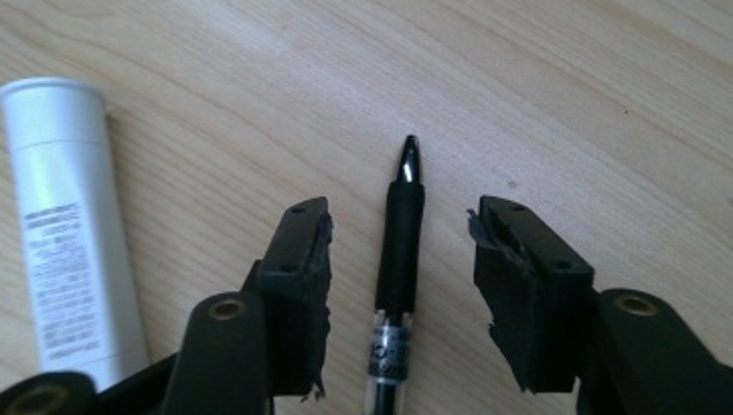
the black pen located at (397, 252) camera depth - 13.0 cm.
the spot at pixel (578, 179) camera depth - 14.6 cm.
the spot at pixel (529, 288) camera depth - 7.3 cm.
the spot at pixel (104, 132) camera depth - 12.9 cm.
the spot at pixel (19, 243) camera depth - 13.4 cm.
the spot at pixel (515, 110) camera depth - 15.0 cm.
